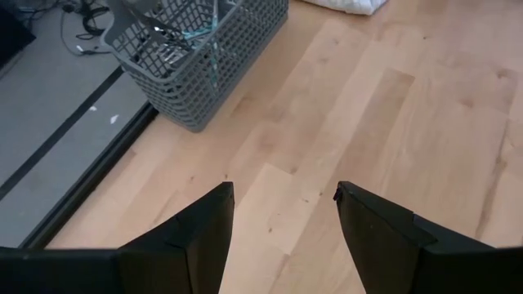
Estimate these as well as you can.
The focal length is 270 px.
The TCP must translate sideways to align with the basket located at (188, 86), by 0.107 m left.
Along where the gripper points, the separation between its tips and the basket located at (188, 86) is 0.246 m.
